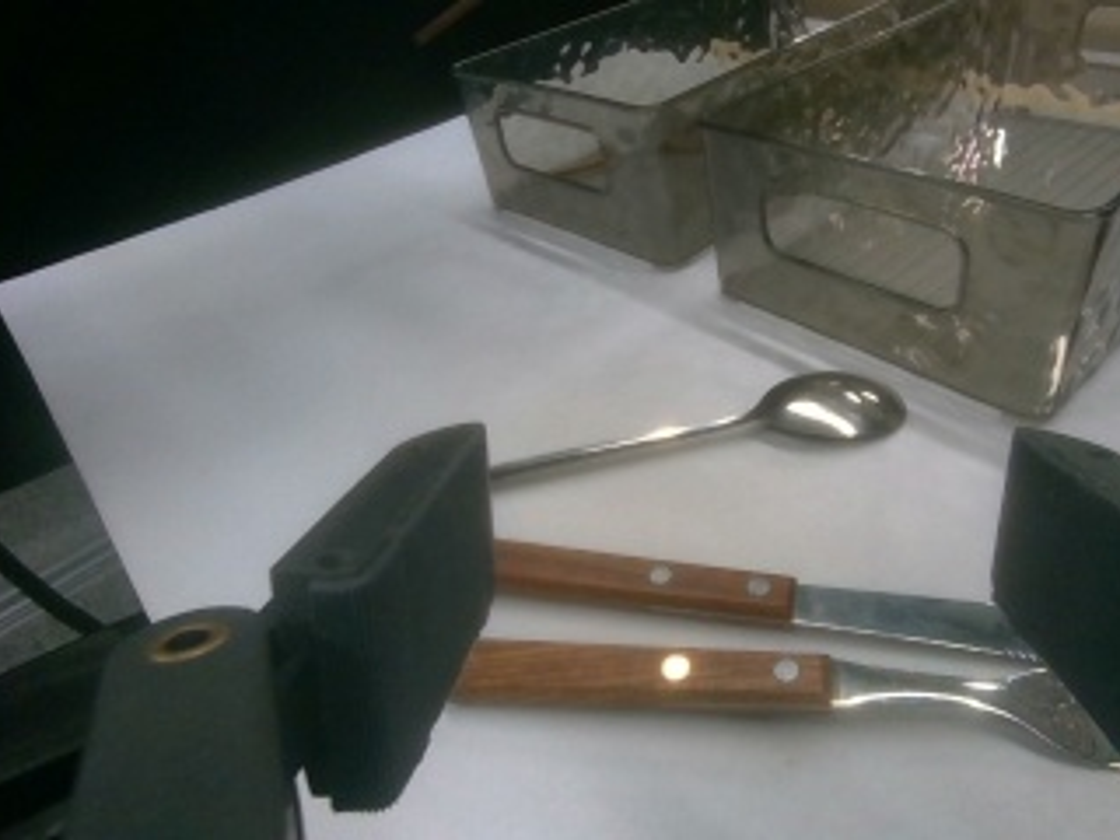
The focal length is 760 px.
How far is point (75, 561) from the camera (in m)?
1.15
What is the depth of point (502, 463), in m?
0.27
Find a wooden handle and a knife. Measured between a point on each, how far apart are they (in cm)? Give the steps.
Wooden handle: at (519, 673), depth ≈ 19.2 cm
Knife: at (607, 579), depth ≈ 21.3 cm
Gap across the image ≈ 2.8 cm
Depth gap = 21.3 - 19.2 = 2.1 cm
Total distance = √(gap across the image² + depth gap²) = √(2.8² + 2.1²) = 3.5 cm
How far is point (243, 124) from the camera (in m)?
1.03
